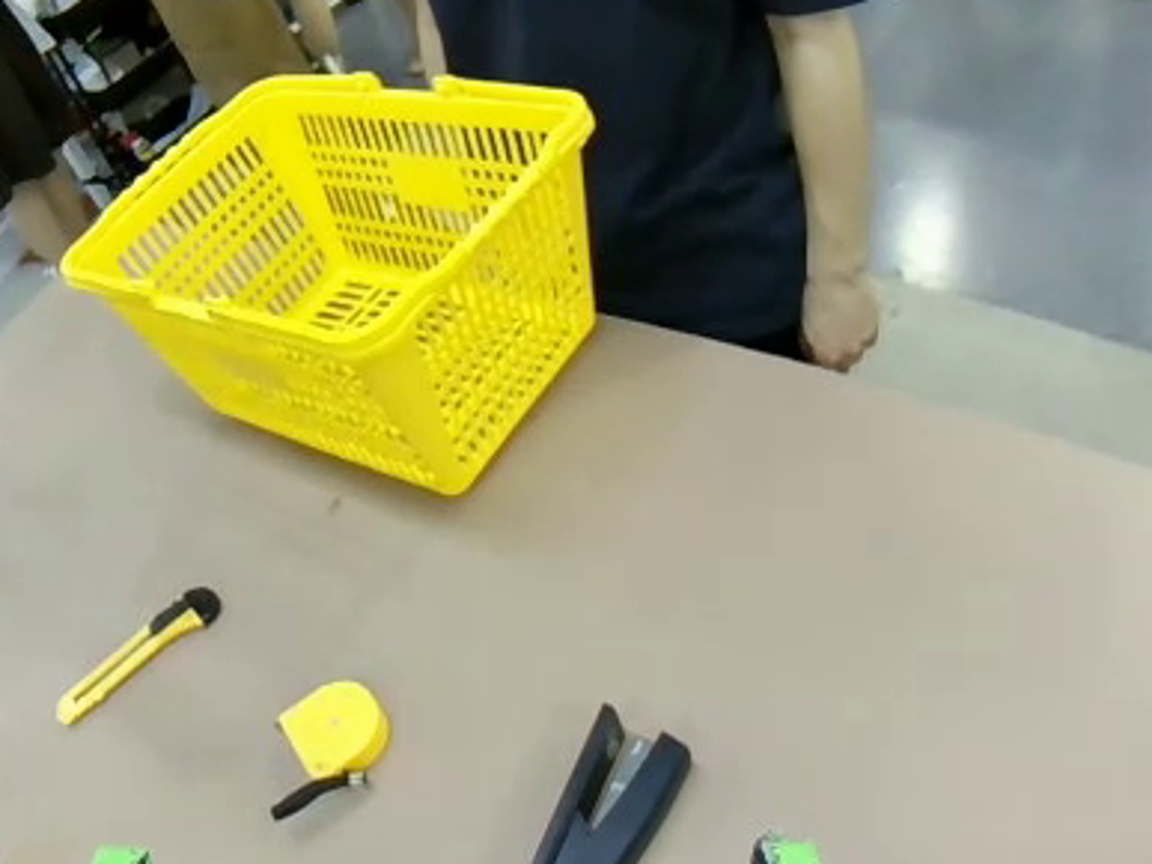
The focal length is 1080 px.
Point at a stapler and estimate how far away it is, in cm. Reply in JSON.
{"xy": [605, 817], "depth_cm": 53.6}
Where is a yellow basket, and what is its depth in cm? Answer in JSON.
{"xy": [352, 242], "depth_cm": 93.1}
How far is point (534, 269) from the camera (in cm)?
68.6
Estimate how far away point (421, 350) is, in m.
0.62
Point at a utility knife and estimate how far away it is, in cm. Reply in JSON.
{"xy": [138, 656], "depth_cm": 74.9}
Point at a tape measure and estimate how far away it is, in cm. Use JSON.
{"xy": [331, 731], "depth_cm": 63.8}
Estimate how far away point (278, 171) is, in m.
0.88
